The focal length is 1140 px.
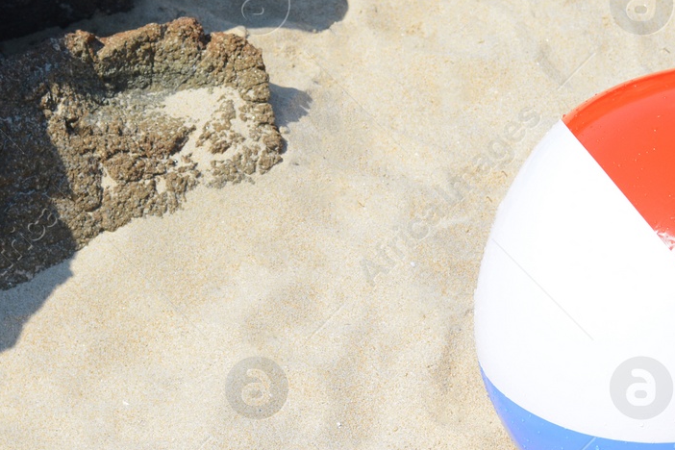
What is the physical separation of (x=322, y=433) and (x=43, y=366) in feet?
2.96

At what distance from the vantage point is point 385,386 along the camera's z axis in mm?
3567

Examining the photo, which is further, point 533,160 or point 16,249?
point 16,249

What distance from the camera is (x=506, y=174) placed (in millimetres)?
4081

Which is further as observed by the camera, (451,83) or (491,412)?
(451,83)

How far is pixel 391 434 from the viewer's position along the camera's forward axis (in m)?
3.47

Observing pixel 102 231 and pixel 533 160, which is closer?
pixel 533 160

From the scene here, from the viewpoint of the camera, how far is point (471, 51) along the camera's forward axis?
443 centimetres

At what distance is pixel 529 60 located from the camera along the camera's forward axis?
4401 mm

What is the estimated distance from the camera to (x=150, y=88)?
4114 mm

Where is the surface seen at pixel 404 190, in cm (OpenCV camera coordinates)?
(24, -12, 403)

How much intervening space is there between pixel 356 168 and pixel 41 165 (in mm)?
1064

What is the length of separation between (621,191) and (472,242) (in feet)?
4.13

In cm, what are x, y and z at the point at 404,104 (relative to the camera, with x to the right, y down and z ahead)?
(25, -46, 428)

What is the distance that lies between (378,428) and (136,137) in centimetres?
133

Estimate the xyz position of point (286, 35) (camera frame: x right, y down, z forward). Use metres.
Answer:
(-0.20, -0.75, 4.52)

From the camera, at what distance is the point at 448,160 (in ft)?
13.5

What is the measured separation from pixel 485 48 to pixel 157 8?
1333 millimetres

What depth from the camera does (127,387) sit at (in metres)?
3.61

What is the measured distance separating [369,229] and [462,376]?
0.64 m

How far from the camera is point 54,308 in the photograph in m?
3.76
